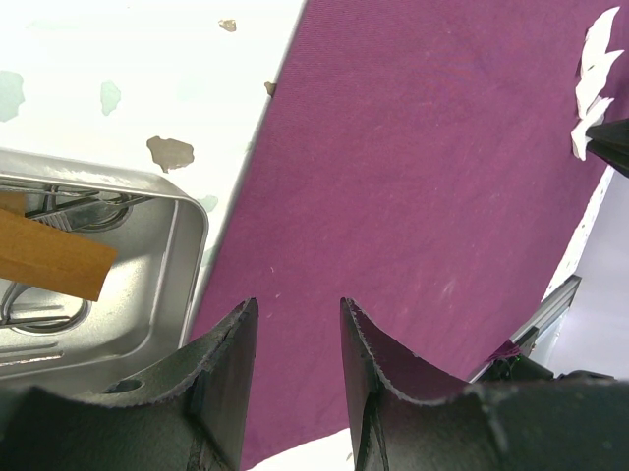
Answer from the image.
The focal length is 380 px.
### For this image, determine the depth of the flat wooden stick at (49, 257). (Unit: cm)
I'd say 13.2 cm.

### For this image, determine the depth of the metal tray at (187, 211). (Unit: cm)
I'd say 15.9 cm.

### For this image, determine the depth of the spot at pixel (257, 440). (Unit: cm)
I'd say 26.4 cm.

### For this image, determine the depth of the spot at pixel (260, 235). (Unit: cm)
I'd say 19.8 cm.

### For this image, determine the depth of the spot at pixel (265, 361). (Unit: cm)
I'd say 23.8 cm.

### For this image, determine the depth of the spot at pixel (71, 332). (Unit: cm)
I'd say 15.5 cm.

